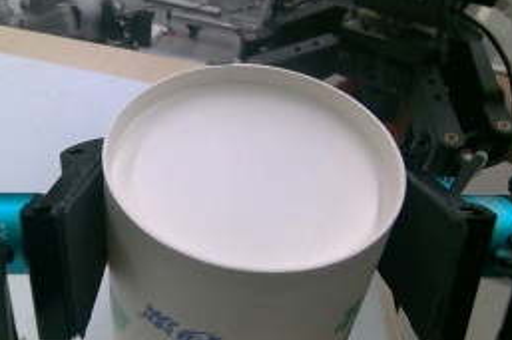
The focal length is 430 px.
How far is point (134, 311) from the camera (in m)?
0.087
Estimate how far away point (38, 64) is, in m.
0.474
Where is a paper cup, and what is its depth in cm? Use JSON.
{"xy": [254, 171], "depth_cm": 8.7}
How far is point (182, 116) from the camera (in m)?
0.098
